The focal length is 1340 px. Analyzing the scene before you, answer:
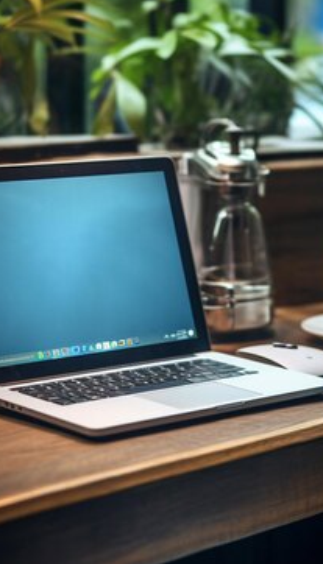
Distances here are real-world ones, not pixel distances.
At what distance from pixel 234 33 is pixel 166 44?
18 cm

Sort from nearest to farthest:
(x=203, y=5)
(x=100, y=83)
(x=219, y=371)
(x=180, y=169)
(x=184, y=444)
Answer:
(x=184, y=444) < (x=219, y=371) < (x=180, y=169) < (x=100, y=83) < (x=203, y=5)

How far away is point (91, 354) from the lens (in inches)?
66.9

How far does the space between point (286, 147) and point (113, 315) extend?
85 cm

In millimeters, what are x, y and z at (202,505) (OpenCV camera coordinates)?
(42, 232, 1400)

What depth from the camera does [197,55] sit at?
246cm

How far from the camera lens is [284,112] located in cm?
258

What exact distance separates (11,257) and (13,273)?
20mm

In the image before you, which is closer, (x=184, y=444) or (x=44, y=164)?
(x=184, y=444)

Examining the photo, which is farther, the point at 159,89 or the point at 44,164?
the point at 159,89

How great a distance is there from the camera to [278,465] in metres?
1.47

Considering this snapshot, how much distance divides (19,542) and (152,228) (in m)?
0.65

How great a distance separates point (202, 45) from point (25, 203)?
85 cm

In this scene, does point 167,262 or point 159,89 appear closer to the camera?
point 167,262

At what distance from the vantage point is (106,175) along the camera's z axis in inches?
69.8

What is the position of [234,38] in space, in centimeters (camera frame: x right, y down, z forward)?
(14, -45, 246)

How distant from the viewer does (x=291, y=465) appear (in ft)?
4.88

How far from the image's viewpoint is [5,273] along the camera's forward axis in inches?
65.0

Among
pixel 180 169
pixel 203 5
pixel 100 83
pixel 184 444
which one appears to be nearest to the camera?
pixel 184 444

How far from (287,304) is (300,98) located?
56cm

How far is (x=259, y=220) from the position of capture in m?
2.09

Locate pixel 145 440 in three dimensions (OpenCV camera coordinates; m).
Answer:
(-0.02, 0.17, 1.44)

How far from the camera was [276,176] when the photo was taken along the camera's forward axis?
2342mm
